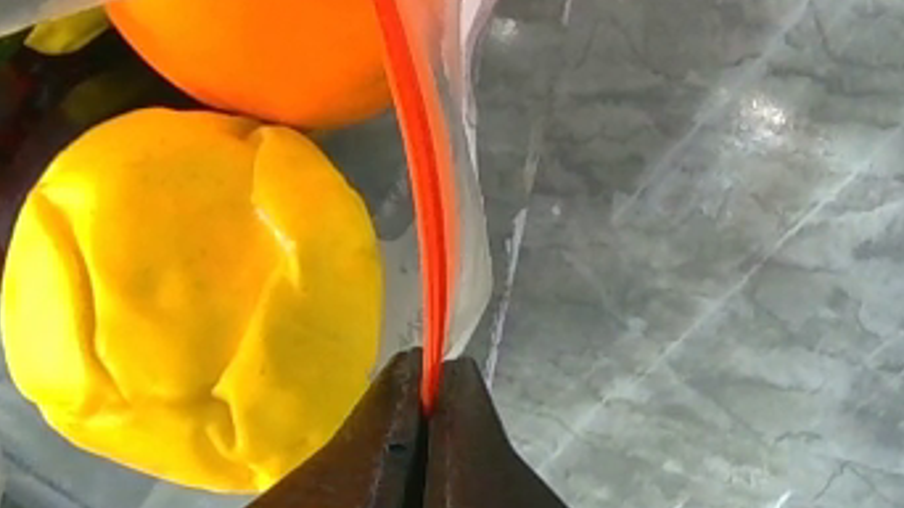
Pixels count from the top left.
Compared to 1 inch, is the yellow fruit @ x=194, y=295 wider? yes
How far into the scene is the yellow fruit @ x=194, y=295, counting from the camera, in inches? No need to be exact. Tell me briefly. I'd estimate 6 inches.
